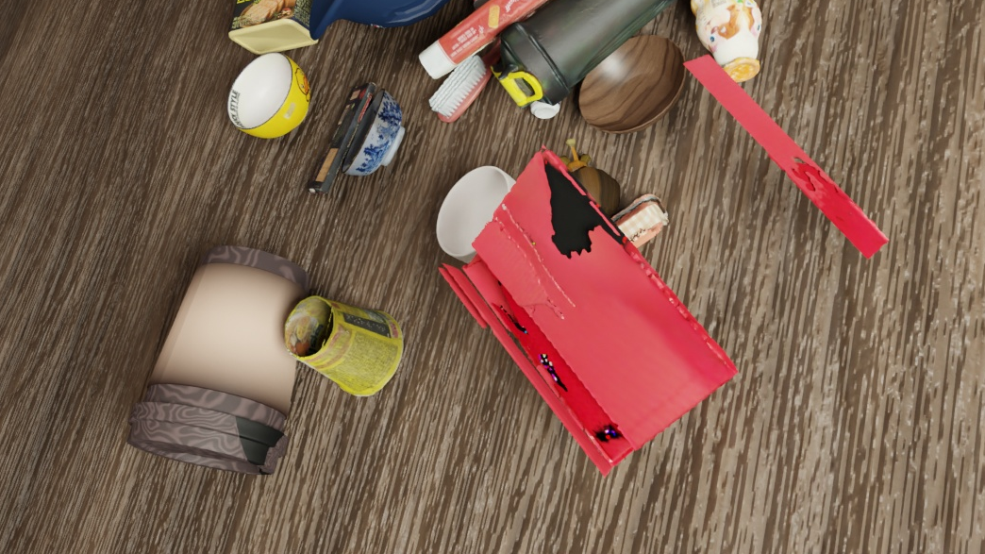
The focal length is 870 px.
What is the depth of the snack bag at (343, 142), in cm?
110.0
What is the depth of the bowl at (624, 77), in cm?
90.0
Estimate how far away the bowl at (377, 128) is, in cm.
105.2
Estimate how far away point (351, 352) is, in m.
0.89
